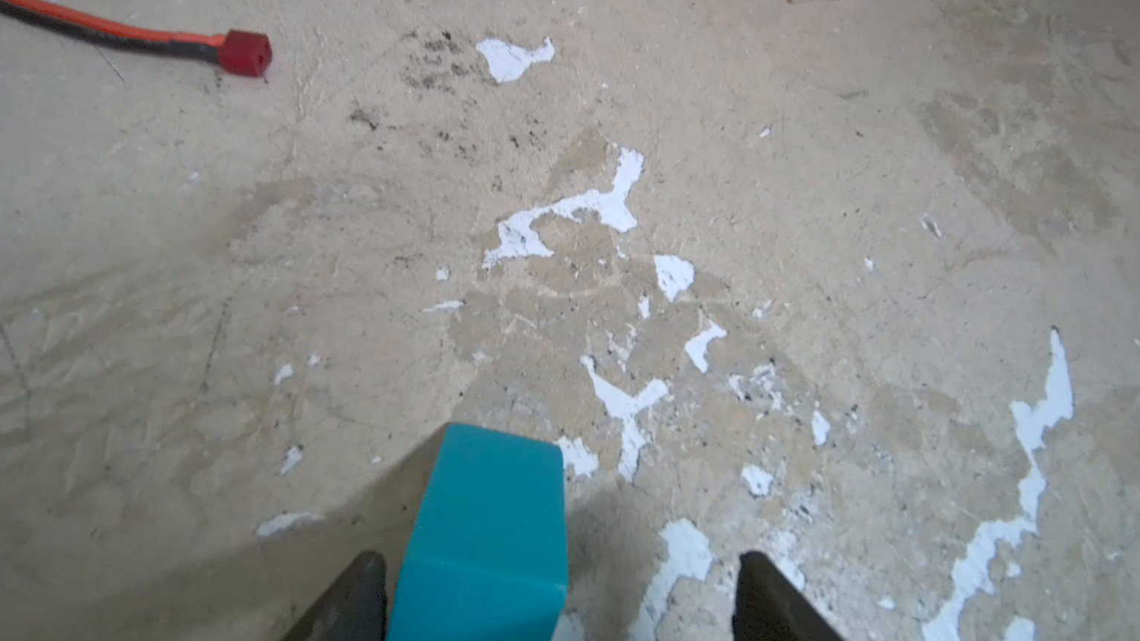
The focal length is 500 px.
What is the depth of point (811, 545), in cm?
13.0
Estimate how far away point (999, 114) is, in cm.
23.3
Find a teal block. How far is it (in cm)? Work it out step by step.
Position in the image: (483, 585)
Endpoints: (400, 573), (562, 608)
Size in the image = √((562 − 400)² + (608 − 573)²) = 166 px
True size ≈ 2.8 cm
Depth = focal length × true size / size in the image = 500 × 2.8 / 166 = 8.4 cm
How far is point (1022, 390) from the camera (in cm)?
16.5
